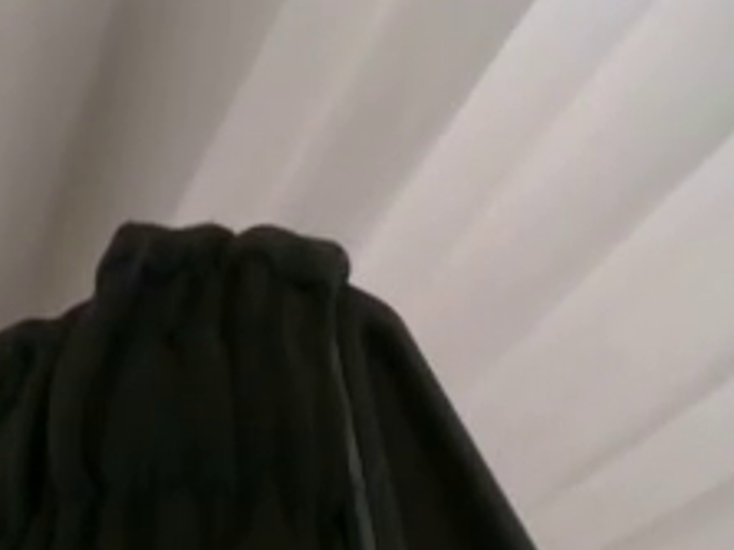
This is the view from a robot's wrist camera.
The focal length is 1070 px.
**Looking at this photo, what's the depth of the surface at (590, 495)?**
I'd say 128 cm.

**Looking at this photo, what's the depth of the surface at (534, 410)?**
The camera is 115 cm from the surface at (534, 410).

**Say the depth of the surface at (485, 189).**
The depth is 89 cm.

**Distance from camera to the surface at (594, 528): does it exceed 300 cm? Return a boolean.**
false

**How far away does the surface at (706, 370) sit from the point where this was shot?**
Maybe 105 cm.

